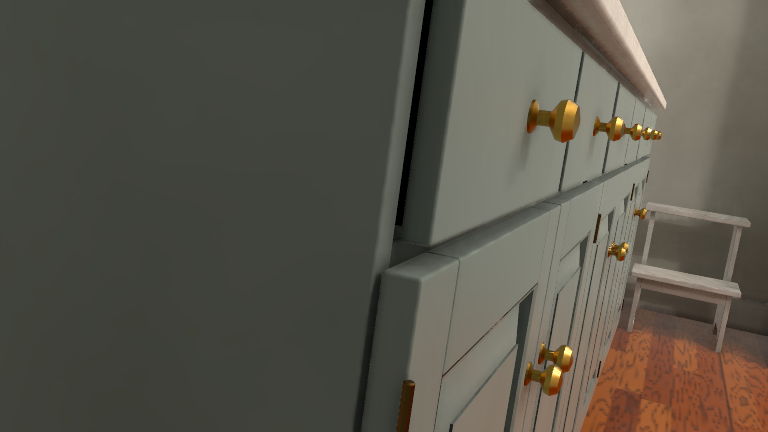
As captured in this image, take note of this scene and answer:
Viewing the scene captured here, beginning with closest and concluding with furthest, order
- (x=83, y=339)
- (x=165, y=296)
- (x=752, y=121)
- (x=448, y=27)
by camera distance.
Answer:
(x=448, y=27), (x=165, y=296), (x=83, y=339), (x=752, y=121)

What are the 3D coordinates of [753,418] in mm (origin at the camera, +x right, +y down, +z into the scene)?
(1104, 605, 2129)

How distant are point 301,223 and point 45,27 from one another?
185mm

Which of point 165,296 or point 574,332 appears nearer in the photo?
point 165,296

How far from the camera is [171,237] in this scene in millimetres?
365

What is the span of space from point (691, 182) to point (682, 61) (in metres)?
0.533

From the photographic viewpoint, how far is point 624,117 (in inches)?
47.96

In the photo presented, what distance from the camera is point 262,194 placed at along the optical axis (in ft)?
1.121

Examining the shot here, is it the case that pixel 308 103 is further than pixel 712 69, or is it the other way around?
pixel 712 69

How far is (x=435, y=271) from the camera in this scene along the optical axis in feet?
1.109

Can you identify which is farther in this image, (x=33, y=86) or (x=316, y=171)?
(x=33, y=86)

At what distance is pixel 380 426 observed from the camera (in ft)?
1.092

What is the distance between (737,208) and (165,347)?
125.64 inches

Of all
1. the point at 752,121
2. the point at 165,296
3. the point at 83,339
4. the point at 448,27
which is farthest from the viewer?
the point at 752,121

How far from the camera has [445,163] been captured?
0.331 m

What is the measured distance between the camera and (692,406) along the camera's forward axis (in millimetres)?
2160

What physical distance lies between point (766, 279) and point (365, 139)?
3.244m

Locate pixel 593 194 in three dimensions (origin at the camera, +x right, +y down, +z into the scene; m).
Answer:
(0.276, -0.028, 0.937)

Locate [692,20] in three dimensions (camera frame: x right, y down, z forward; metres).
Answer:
(1.341, -0.850, 3.097)

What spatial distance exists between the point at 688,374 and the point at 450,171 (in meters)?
2.408

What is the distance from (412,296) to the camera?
0.320 meters

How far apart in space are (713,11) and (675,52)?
220 millimetres

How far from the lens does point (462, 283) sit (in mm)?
385
